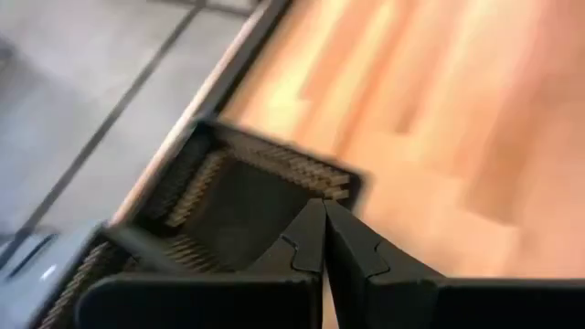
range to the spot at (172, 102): 59.4 in
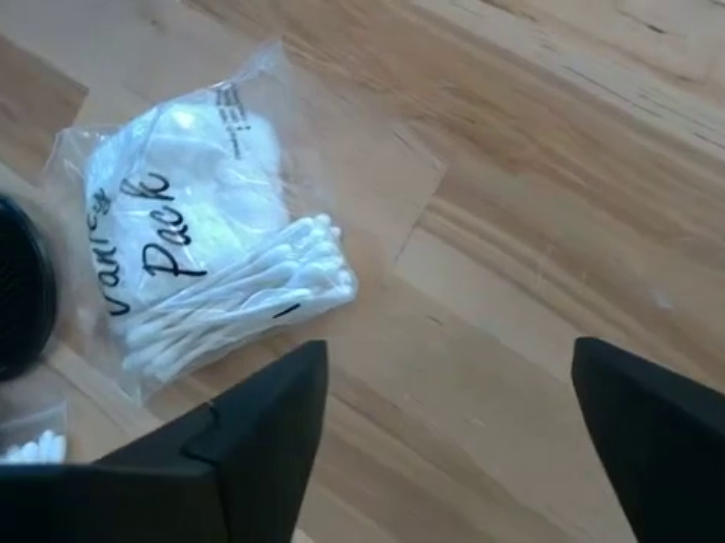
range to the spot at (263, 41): 7.0 in
